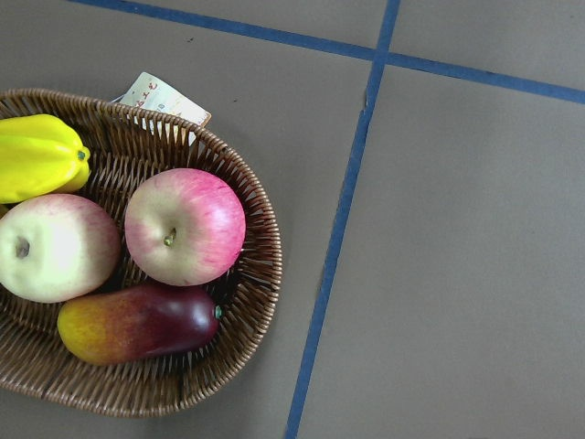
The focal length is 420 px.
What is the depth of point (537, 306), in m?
0.33
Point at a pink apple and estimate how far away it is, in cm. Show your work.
Location: (186, 219)
Endpoints: (125, 227), (245, 227)
Span in pixels = 245 - 125 = 120 px
Actual span ≈ 7.9 cm
Depth = focal length × actual span / span in pixels = 420 × 7.9 / 120 = 27.6 cm
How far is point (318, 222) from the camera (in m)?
0.35
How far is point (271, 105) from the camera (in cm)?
35.0
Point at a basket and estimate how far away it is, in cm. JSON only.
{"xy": [134, 144], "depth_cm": 33.9}
